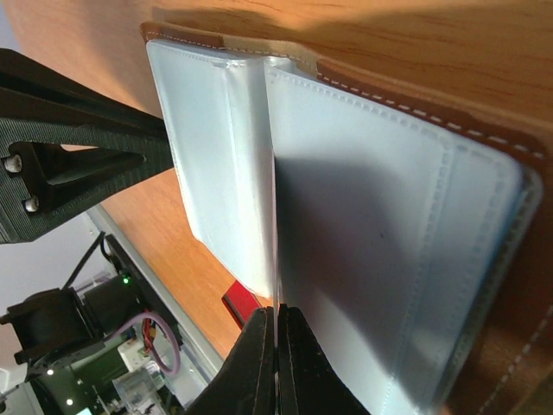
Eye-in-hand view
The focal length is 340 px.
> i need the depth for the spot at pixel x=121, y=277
about 44.4 centimeters
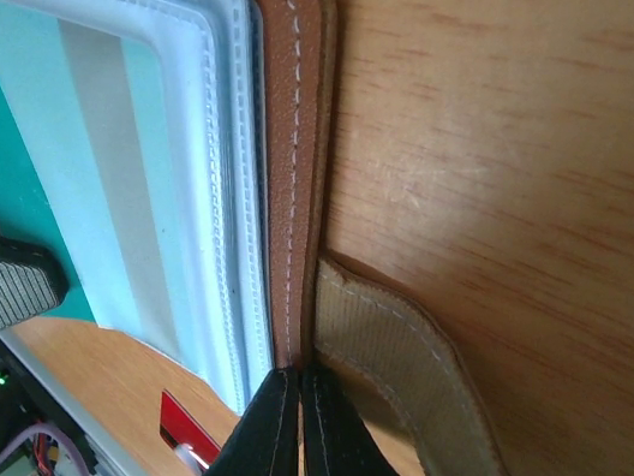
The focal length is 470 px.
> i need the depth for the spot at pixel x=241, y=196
about 7.1 centimeters
